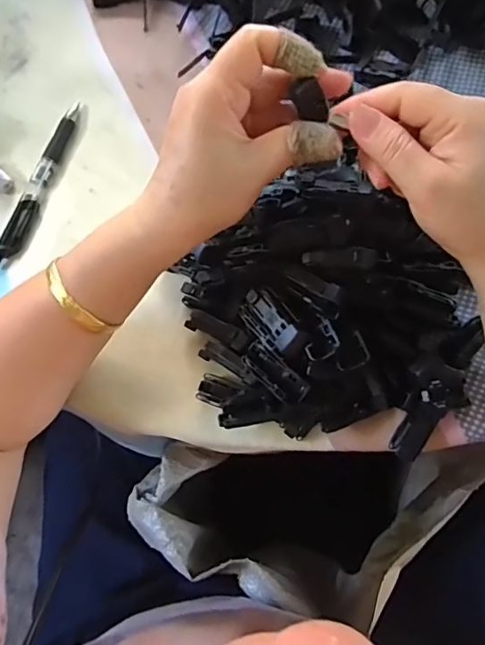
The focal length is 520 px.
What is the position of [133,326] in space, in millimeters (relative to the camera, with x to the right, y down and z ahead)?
(-78, 3, 379)

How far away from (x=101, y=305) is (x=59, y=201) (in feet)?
0.497

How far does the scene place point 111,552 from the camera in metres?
0.521

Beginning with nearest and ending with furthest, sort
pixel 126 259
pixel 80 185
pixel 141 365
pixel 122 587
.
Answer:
pixel 126 259, pixel 141 365, pixel 80 185, pixel 122 587

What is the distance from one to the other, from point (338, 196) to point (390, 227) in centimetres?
4.2

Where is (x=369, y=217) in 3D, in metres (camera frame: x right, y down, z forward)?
(0.082, -0.067, 0.327)

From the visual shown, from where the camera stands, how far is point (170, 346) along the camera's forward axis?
1.221 ft

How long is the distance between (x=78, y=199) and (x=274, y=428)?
233mm

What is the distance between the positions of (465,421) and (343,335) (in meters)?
0.113

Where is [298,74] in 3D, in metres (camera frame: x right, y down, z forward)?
(0.028, -0.121, 0.253)

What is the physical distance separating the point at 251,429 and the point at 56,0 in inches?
16.59

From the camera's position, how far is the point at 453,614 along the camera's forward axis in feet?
1.460

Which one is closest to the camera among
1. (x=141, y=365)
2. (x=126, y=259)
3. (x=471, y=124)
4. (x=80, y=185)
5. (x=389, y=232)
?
(x=471, y=124)

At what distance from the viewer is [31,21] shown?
0.474 m

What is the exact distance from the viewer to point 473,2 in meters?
0.405

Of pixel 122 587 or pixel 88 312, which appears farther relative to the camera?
pixel 122 587

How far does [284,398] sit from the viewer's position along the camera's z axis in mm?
329

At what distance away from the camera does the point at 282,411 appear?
1.095ft

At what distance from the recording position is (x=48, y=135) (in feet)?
1.395

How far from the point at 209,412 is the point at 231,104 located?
198 mm

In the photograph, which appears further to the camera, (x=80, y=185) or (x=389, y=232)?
(x=80, y=185)

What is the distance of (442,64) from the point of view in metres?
0.438

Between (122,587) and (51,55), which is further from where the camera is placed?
(122,587)
